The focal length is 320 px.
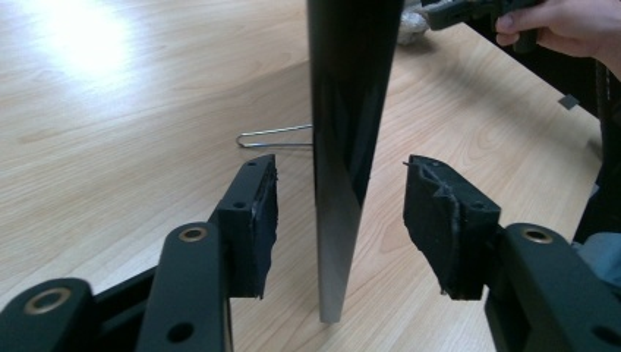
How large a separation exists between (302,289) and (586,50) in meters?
0.397

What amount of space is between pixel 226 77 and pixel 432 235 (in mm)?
280

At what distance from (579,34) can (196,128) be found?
1.329 ft

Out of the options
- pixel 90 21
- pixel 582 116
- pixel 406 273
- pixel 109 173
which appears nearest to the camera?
pixel 109 173

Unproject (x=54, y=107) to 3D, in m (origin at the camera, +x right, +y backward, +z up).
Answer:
(-0.197, -0.243, 0.053)

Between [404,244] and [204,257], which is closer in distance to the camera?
[204,257]

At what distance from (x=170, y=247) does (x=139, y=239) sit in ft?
0.538

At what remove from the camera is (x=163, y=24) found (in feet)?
1.091

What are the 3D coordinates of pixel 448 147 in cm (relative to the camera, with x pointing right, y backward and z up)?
(15.2, -34.8, 3.2)

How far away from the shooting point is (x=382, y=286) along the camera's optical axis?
0.772 ft

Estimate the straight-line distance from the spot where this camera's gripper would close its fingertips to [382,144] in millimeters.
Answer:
222

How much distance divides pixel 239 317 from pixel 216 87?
0.678 feet

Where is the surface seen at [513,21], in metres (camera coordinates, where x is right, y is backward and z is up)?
(0.221, -0.344, 0.169)

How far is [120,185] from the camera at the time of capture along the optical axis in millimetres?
224

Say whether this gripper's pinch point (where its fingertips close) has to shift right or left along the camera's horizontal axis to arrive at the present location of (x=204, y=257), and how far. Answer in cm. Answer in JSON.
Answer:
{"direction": "left", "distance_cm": 3.1}

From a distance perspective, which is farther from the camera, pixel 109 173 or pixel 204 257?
pixel 109 173

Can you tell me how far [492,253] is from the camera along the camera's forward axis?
0.074 m

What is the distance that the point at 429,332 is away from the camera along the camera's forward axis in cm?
22.5

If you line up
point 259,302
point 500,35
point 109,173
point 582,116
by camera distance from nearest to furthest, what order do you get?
point 259,302 < point 109,173 < point 500,35 < point 582,116

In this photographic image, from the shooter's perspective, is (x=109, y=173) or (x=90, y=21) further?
(x=90, y=21)

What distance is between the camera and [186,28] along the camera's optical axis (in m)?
0.339

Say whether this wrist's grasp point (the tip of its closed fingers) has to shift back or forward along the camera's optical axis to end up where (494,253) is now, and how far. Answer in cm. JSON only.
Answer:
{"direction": "back", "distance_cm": 3.8}

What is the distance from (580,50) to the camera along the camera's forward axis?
0.349 m

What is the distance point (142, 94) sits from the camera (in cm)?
27.3

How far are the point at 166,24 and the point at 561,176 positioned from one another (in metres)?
0.482

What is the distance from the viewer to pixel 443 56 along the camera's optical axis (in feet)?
1.515

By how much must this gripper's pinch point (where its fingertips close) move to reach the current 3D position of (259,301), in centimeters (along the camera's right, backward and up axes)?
(-4.3, -9.5, -7.9)
